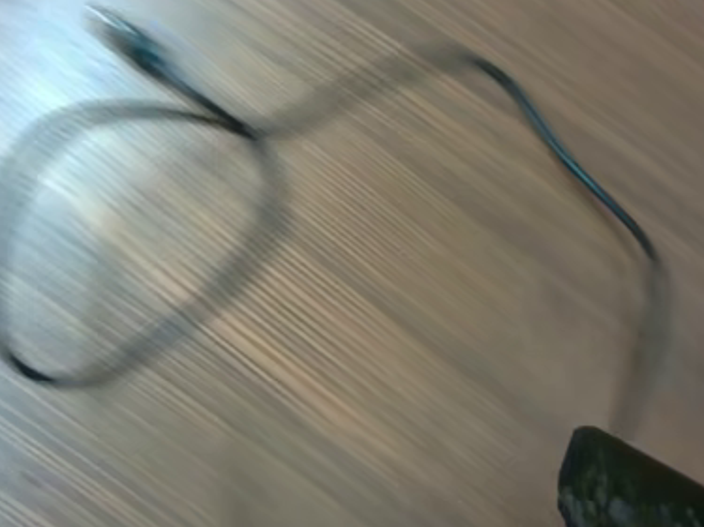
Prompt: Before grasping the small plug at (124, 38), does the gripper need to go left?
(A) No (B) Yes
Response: (B) Yes

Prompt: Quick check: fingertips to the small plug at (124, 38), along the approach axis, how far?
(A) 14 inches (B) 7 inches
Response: (B) 7 inches

